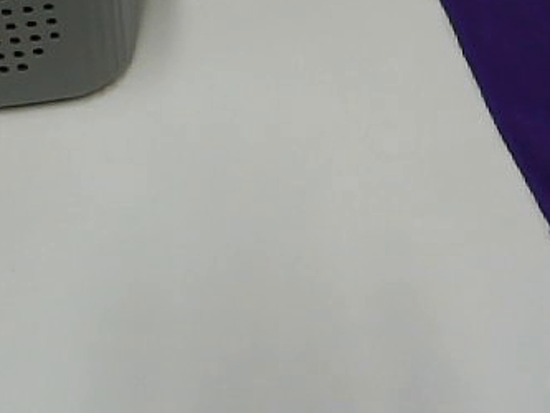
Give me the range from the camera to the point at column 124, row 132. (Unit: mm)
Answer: 447 mm
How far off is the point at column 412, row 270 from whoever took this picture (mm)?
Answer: 403 mm
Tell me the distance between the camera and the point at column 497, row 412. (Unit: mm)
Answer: 365 mm
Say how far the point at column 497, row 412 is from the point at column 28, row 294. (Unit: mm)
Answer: 218 mm
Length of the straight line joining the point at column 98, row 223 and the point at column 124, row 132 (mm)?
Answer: 61 mm
